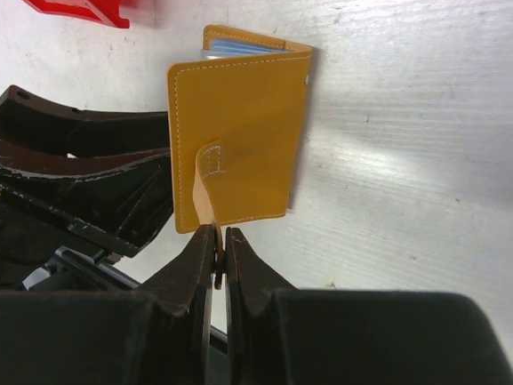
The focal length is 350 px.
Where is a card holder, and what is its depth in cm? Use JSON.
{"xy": [237, 107], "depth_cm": 17.7}
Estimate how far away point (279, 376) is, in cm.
3.5
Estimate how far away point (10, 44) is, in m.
0.430
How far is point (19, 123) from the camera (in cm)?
20.9
